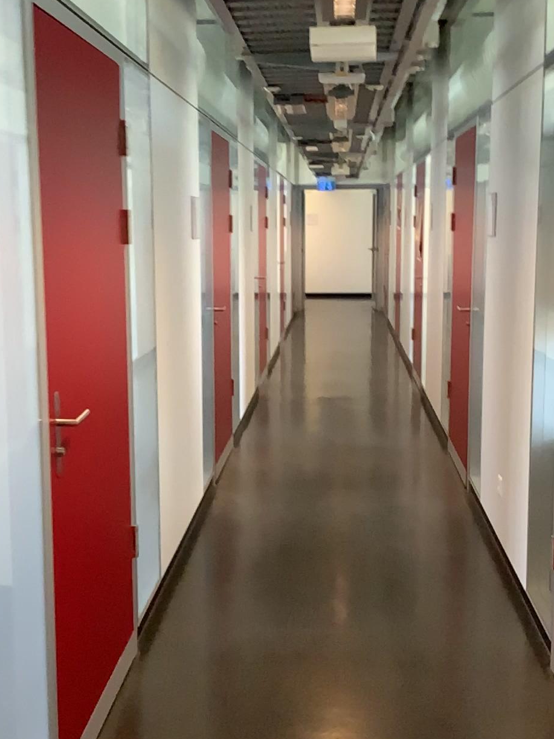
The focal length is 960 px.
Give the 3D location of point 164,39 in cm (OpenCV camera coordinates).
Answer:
(-49, -144, 416)

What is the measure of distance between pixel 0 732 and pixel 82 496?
0.80 m

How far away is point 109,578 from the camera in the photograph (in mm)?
3144

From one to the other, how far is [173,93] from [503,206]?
1.57 m

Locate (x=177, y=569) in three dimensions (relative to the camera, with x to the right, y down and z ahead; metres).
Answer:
(-0.46, 0.92, 4.46)

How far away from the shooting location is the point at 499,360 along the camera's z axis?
14.2 ft

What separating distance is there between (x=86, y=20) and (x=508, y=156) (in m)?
2.15

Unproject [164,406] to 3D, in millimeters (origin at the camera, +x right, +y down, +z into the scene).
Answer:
(-507, 164, 4317)

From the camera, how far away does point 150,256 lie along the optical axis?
394cm

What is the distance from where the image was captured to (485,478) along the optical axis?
4.88m

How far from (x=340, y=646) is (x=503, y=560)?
103cm

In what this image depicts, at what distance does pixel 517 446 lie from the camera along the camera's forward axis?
4014 millimetres

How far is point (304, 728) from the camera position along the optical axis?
3056 millimetres

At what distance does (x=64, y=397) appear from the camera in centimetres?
267

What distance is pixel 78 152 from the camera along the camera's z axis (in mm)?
2701

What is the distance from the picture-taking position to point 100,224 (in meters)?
2.97
